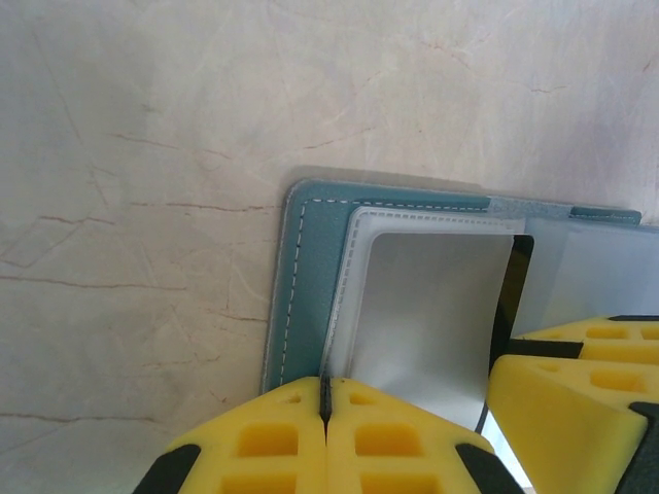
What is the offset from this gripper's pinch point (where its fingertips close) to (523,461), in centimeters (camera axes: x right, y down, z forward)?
(4.8, 1.7, 0.5)

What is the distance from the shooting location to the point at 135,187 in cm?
6.3

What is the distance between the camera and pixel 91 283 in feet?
0.208

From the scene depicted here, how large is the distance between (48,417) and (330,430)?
0.046 meters

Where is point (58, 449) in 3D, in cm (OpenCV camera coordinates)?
(-4.5, 3.4, 6.8)

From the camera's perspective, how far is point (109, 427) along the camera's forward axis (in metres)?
0.072

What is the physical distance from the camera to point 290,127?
74 millimetres

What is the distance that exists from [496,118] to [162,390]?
3.93 inches

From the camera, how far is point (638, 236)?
146 mm

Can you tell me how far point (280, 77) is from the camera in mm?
70

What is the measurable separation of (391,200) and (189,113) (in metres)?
0.046

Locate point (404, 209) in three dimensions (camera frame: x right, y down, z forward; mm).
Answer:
(18, -9, 90)

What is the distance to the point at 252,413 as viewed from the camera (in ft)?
0.237

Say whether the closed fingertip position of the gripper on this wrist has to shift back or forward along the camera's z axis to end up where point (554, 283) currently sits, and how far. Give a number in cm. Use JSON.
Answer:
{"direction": "forward", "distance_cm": 4.0}

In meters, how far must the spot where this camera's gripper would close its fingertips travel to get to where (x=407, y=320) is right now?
0.028

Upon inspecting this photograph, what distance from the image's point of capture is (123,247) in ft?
0.211

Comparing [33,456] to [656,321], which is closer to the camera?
[33,456]

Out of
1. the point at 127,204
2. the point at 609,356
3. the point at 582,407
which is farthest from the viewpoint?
the point at 609,356

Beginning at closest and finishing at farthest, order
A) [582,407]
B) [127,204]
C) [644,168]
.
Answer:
[127,204] < [582,407] < [644,168]

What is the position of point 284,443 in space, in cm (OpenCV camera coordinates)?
(-0.7, 3.4, 7.0)

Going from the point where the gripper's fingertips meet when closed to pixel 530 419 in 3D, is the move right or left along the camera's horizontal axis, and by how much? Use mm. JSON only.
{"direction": "right", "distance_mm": 49}

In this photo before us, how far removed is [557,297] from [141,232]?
130mm

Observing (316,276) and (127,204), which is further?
(316,276)

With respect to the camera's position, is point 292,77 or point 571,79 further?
point 571,79

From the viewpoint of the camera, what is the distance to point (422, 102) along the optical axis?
8.8cm

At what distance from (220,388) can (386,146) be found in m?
0.061
